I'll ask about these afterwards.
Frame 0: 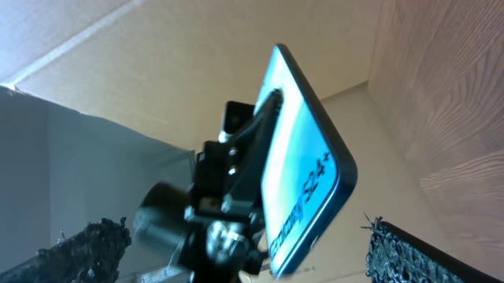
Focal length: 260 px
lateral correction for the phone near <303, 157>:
Right
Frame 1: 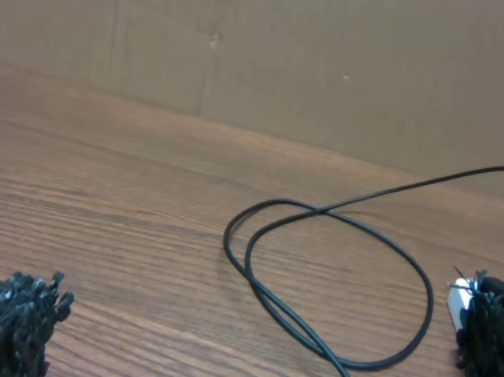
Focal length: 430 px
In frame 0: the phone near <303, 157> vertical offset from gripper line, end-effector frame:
Up by 0.015 m
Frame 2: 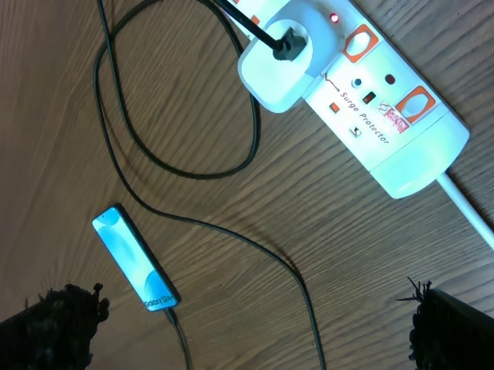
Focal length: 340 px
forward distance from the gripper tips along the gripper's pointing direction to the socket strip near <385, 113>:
0.151 m
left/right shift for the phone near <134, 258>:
Left by 0.171 m
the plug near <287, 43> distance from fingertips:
0.159 m
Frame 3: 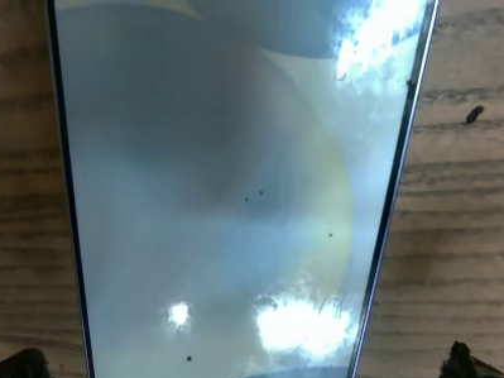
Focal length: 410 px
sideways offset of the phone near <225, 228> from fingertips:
Left by 0.005 m
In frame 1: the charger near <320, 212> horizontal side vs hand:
Right
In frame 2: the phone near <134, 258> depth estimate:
0.451 m
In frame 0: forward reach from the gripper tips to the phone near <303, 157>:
0.032 m
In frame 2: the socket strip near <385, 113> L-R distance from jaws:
Right by 0.083 m
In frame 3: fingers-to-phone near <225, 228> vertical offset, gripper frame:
Up by 0.030 m
